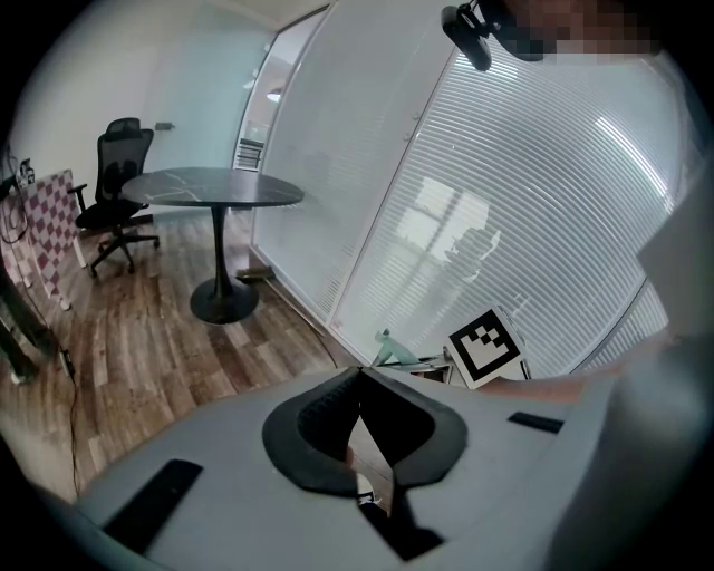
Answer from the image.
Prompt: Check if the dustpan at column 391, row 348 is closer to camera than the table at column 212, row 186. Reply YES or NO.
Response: YES.

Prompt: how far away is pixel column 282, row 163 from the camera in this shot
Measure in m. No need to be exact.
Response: Roughly 0.93 m.

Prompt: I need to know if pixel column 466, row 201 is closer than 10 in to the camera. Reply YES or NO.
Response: NO.

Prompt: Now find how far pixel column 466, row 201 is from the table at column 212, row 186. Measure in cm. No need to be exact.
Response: 89 cm

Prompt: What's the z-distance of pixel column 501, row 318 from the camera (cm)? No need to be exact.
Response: The camera is 13 cm from pixel column 501, row 318.

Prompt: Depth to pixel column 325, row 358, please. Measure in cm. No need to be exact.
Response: Around 90 cm.

